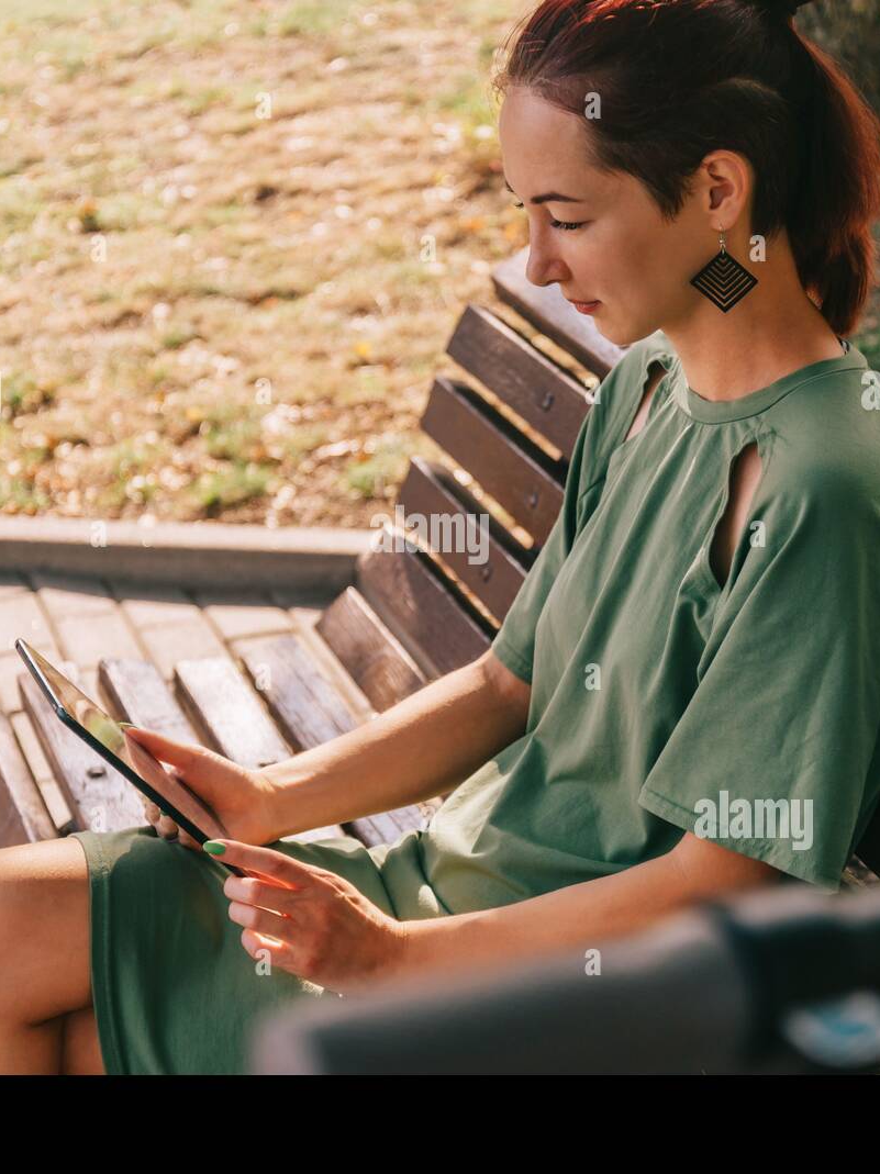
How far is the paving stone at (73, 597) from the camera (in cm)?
451.6
